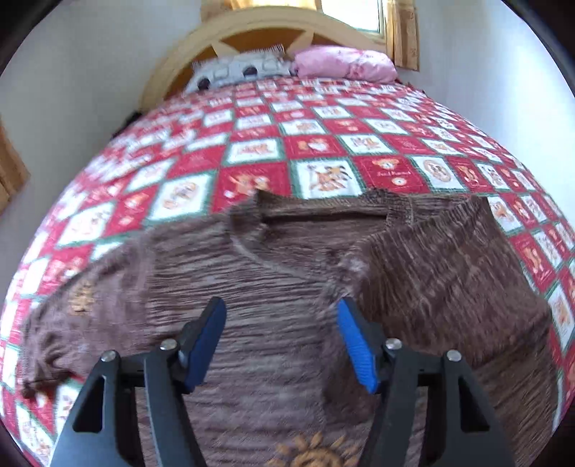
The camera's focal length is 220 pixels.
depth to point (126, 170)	14.5 in.
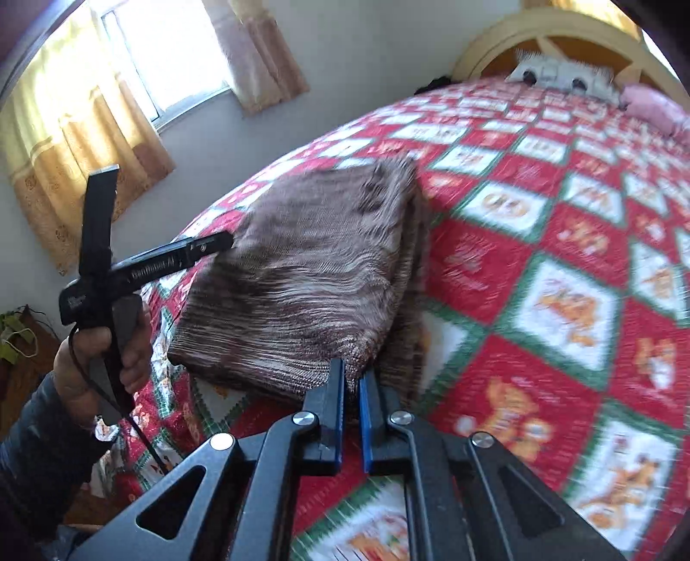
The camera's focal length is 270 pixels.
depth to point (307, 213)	8.7 in.
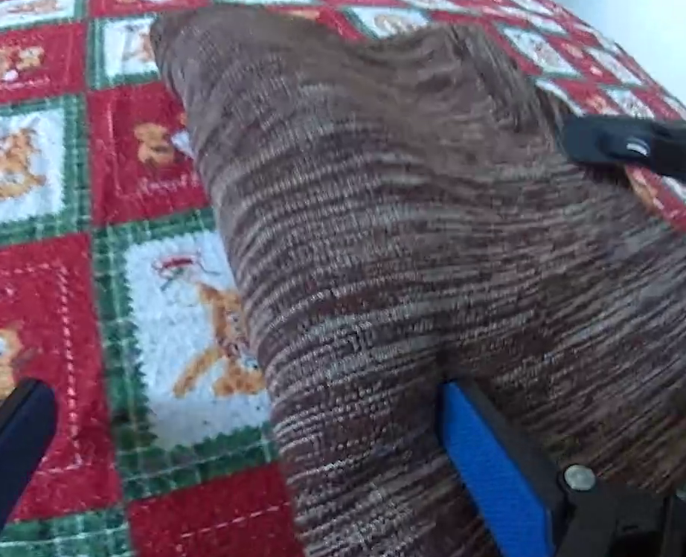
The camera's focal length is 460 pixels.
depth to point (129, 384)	4.7 in.
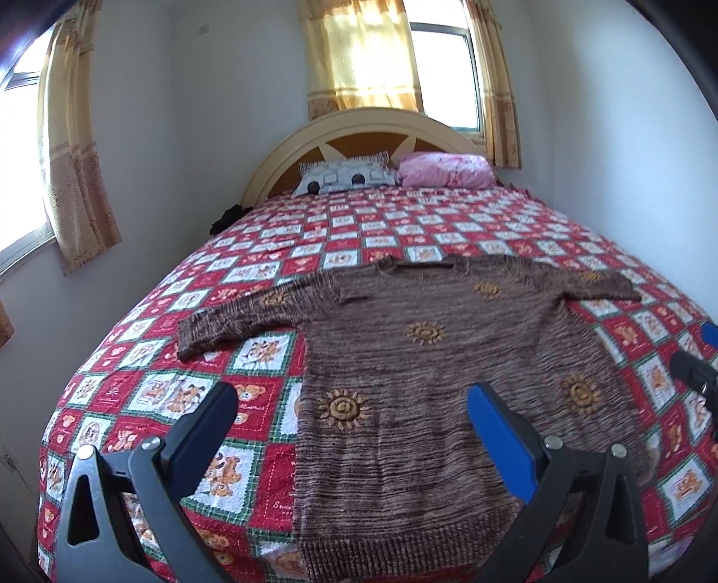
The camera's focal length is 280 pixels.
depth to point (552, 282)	16.2 in.
